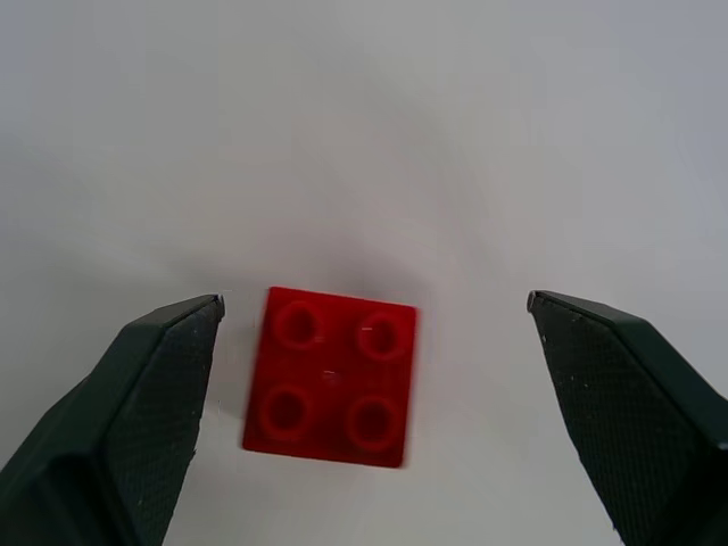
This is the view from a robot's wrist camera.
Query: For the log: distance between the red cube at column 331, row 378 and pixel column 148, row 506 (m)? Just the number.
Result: 0.039
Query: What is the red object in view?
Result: It looks like a square toy building block with four round studs.
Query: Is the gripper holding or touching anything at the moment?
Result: No, its two fingers are open and aren't holding anything.
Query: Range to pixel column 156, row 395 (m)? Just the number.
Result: 0.069
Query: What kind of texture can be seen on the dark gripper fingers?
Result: They have a fine, grid-like textured surface.
